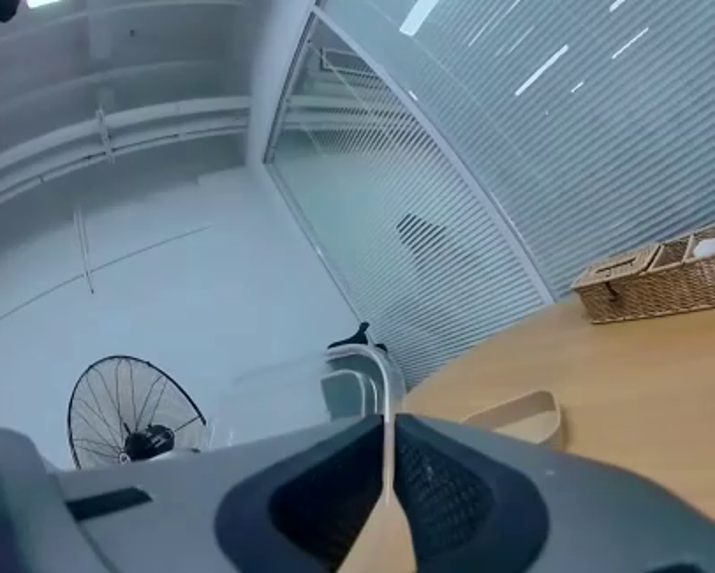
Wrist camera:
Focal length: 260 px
What's the distance from my viewpoint to point (266, 129)? (in centimetres) Answer: Approximately 169.1 centimeters.
Point (194, 170) further away than point (423, 272)? Answer: Yes
How far are point (194, 170) and point (481, 212) from each other? (in centimetres) Answer: They're about 220.1 centimeters apart.
